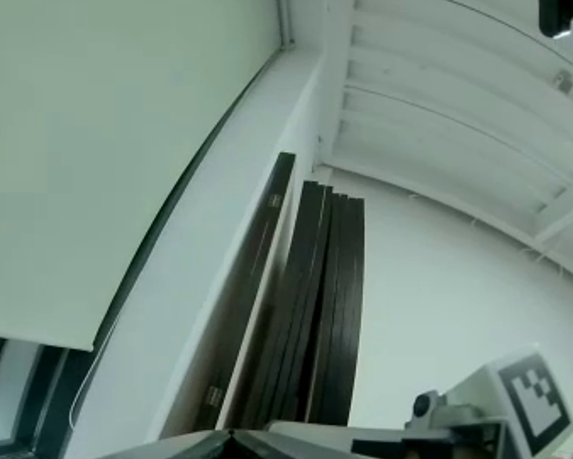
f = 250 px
[request] I need to know which of the spot at 94,110 and the spot at 244,154 is farther from the camera.
[reply] the spot at 244,154
[request] Camera-to-spot at 270,149 range?
[reply] 96.7 cm
[request] Along the viewing direction, how far away is the spot at 68,99?
[reply] 37.7 cm
